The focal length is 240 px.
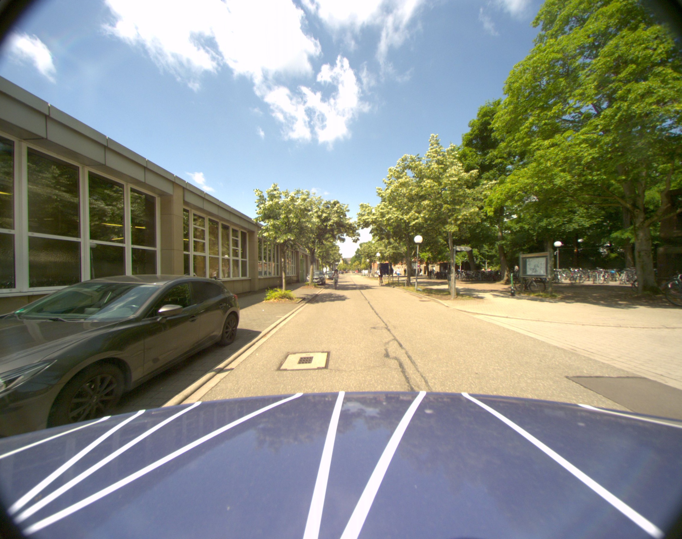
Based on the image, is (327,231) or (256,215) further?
(327,231)

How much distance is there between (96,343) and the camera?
2503mm

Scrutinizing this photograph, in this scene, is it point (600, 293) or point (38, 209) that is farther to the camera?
point (38, 209)

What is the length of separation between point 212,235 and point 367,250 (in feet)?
124

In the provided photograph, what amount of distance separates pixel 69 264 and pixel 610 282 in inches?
1193

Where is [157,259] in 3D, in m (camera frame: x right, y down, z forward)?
(-6.40, -0.43, 8.30)

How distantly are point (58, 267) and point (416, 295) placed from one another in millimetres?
15399

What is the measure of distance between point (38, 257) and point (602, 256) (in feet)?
191

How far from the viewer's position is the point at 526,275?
12734mm

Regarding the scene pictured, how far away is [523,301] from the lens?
448 inches

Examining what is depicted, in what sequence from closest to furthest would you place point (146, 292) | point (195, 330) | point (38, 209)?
1. point (146, 292)
2. point (195, 330)
3. point (38, 209)

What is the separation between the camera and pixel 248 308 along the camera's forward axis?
34.3ft

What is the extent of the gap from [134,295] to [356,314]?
22.9 ft

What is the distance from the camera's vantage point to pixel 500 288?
1815 cm

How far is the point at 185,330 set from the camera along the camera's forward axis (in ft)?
12.0

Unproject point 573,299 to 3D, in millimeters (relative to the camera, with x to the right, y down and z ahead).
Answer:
(10787, 1266, 11155)

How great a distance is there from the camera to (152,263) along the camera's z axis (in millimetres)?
8209

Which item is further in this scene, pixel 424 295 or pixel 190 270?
pixel 424 295

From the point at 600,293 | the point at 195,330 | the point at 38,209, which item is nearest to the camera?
the point at 195,330

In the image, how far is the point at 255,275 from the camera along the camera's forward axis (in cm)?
1604

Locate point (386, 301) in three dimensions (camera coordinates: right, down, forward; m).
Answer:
(2.45, 1.60, 13.24)

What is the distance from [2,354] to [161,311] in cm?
248

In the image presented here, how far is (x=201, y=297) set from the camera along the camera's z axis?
4.35 metres
